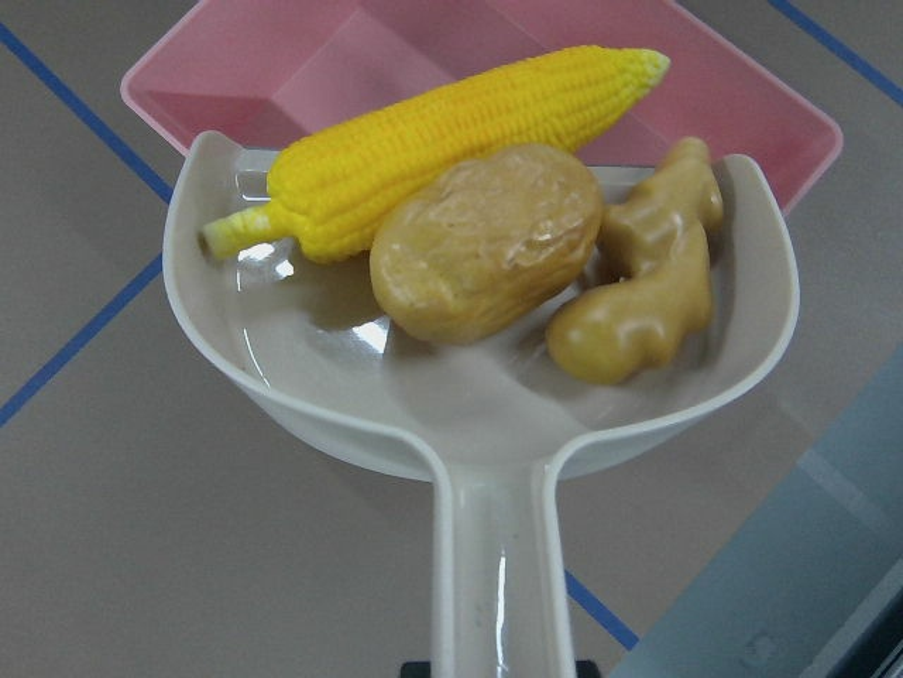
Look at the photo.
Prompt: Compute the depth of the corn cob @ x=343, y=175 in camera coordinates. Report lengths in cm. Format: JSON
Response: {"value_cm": 22.8}

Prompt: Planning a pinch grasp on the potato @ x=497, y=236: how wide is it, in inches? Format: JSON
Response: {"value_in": 2.2}

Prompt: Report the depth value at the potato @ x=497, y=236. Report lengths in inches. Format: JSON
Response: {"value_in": 8.5}

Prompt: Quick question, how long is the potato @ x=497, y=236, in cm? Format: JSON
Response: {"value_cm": 8.6}

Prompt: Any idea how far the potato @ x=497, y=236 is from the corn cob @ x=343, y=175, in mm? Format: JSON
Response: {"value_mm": 59}

